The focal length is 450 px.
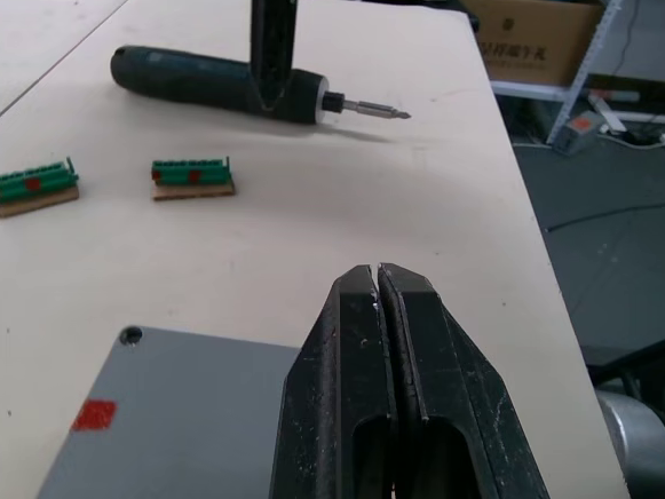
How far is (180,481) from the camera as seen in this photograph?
125mm

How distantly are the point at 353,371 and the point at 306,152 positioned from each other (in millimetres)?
278

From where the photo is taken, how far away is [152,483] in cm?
12.4

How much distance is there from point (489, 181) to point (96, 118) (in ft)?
0.974

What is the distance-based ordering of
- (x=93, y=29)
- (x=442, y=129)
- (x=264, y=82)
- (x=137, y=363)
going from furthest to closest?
(x=93, y=29)
(x=442, y=129)
(x=264, y=82)
(x=137, y=363)

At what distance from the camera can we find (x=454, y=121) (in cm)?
37.7

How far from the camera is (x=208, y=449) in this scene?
5.15 inches

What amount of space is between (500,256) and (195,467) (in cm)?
21.1

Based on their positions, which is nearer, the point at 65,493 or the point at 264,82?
the point at 65,493

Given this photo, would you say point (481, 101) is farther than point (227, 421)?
Yes

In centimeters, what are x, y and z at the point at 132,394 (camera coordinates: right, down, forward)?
(-6.3, 4.5, 14.1)

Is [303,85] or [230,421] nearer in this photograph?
[230,421]

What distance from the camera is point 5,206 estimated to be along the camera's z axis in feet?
0.860

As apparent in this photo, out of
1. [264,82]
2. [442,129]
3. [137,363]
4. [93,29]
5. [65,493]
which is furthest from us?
[93,29]

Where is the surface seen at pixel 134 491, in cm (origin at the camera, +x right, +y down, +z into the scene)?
(-5.4, 6.6, 12.3)

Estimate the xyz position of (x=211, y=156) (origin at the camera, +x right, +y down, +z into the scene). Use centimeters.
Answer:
(-8.5, -6.6, 31.6)

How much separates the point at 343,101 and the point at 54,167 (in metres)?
0.206

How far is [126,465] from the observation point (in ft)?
0.416

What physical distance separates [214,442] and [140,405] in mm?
27

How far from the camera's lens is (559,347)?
232 mm

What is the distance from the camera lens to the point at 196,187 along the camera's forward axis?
0.288 m

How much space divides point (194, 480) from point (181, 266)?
0.142 meters

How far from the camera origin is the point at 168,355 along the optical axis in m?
0.151
